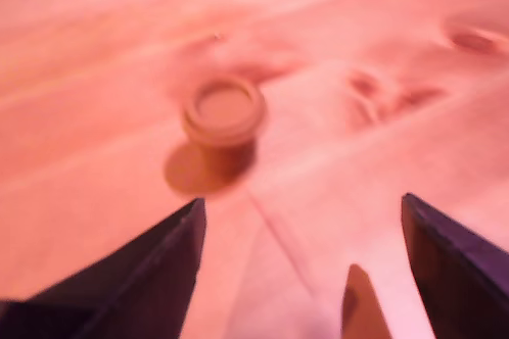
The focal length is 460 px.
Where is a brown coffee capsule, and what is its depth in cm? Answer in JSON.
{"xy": [224, 113], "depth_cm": 16.0}
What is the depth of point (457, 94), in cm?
21.1
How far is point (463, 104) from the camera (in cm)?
20.6
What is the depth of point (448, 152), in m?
0.187
